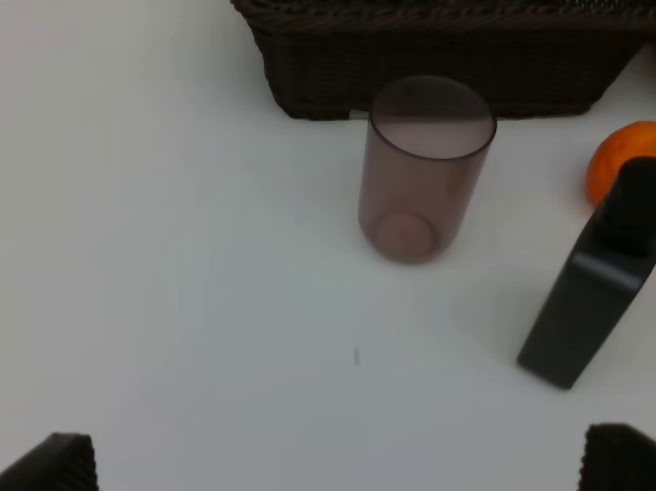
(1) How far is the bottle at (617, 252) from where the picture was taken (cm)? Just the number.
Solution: 33.8
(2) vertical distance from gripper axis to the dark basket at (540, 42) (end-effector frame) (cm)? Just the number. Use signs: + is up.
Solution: 2.5
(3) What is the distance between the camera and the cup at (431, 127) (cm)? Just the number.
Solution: 40.8
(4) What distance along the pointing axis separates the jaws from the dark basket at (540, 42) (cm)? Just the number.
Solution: 37.8
